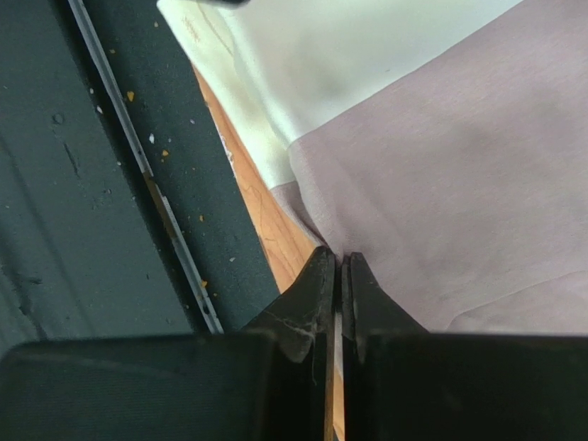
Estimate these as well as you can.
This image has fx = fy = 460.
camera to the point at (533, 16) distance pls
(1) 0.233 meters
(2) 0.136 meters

2

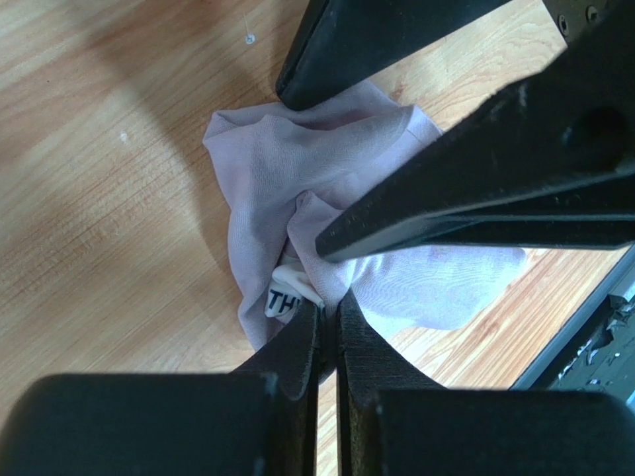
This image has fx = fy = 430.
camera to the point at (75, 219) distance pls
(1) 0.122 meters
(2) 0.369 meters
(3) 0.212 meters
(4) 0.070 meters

1

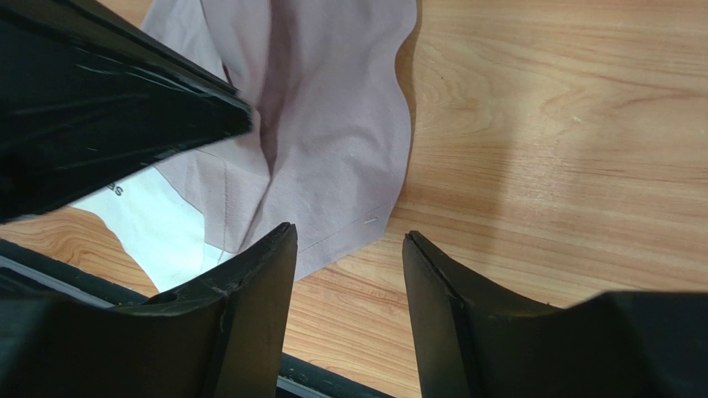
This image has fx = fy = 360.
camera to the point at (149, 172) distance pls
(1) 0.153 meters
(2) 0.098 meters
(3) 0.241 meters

3

